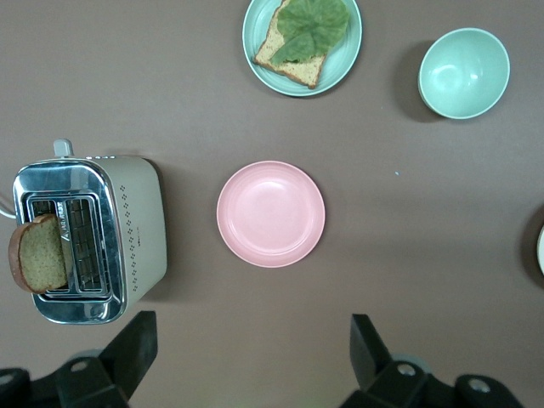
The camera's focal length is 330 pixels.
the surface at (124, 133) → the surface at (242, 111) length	23 centimeters
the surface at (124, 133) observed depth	62 centimeters
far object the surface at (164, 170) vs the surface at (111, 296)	the surface at (164, 170)
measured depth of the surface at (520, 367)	63 centimeters
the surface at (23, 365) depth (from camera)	72 centimeters
